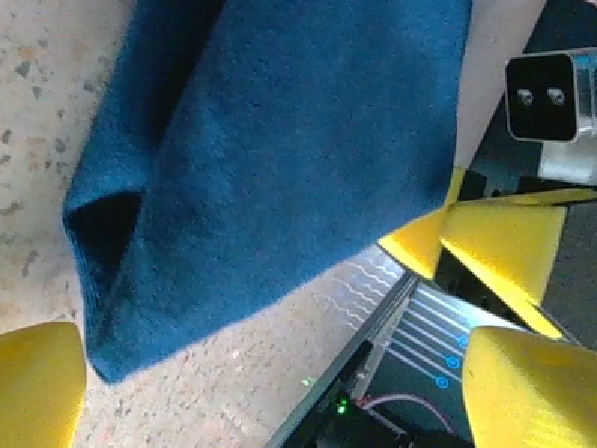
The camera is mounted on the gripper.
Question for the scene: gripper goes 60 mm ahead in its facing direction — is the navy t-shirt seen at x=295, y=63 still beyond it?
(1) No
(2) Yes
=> 1
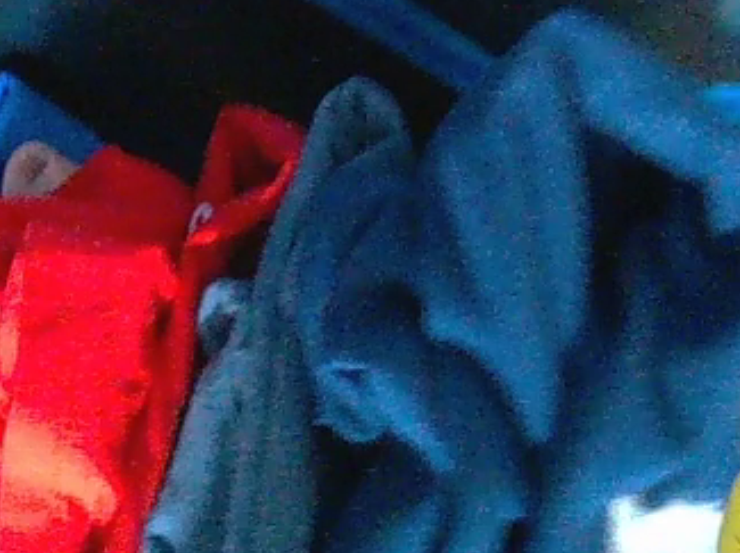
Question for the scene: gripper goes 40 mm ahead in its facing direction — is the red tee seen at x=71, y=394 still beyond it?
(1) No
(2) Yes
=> 2
